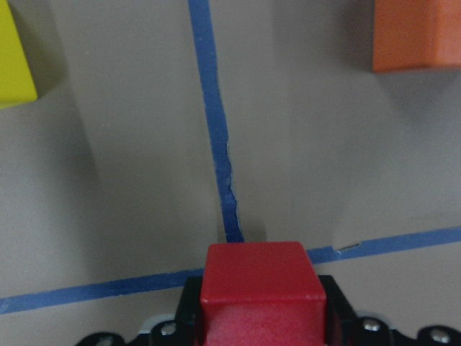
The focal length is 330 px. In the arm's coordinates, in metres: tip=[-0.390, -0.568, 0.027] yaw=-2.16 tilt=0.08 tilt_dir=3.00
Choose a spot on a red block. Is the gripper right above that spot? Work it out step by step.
Red block: pixel (263, 298)
Where the gripper would land: (258, 294)
Gap right in the image ≈ -0.001 m
Gap up in the image ≈ 0.015 m
Image right, in the arm's axes = (cos(yaw), sin(yaw)) = (cos(-2.16), sin(-2.16)) = (-0.556, -0.831)
Image up, in the arm's axes = (-sin(yaw), cos(yaw)) = (0.831, -0.556)
Move = gap right * image right + gap up * image up = -0.001 * (-0.556, -0.831) + 0.015 * (0.831, -0.556) = (0.013, -0.008) m
New position = tip + move = (-0.390, -0.568) + (0.013, -0.008) = (-0.377, -0.576) m
Distance to move = sqrt(0.013^2 + (-0.008)^2) = 0.015 m
Lined up (within 0.02 m)? 0.015 < 0.02, so yes
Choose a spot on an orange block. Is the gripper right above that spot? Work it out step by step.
Orange block: pixel (416, 32)
Where the gripper would land: (258, 294)
Gap right in the image ≈ 0.061 m
Gap up in the image ≈ 0.115 m
Image right, in the arm's axes = (cos(yaw), sin(yaw)) = (cos(-2.16), sin(-2.16)) = (-0.556, -0.831)
Image up, in the arm's axes = (-sin(yaw), cos(yaw)) = (0.831, -0.556)
Move = gap right * image right + gap up * image up = 0.061 * (-0.556, -0.831) + 0.115 * (0.831, -0.556) = (0.062, -0.115) m
New position = tip + move = (-0.390, -0.568) + (0.062, -0.115) = (-0.328, -0.683) m
Distance to move = sqrt(0.062^2 + (-0.115)^2) = 0.131 m
Lined up (within 0.02 m)? 0.131 >= 0.02, so no
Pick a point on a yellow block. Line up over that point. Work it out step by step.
Yellow block: pixel (18, 90)
Where the gripper would land: (258, 294)
Gap right in the image ≈ -0.105 m
Gap up in the image ≈ 0.098 m
Image right, in the arm's axes = (cos(yaw), sin(yaw)) = (cos(-2.16), sin(-2.16)) = (-0.556, -0.831)
Image up, in the arm's axes = (-sin(yaw), cos(yaw)) = (0.831, -0.556)
Move = gap right * image right + gap up * image up = -0.105 * (-0.556, -0.831) + 0.098 * (0.831, -0.556) = (0.140, 0.033) m
New position = tip + move = (-0.390, -0.568) + (0.140, 0.033) = (-0.250, -0.535) m
Distance to move = sqrt(0.140^2 + 0.033^2) = 0.144 m
Lined up to begin with (within 0.02 m)? 0.144 >= 0.02, so no
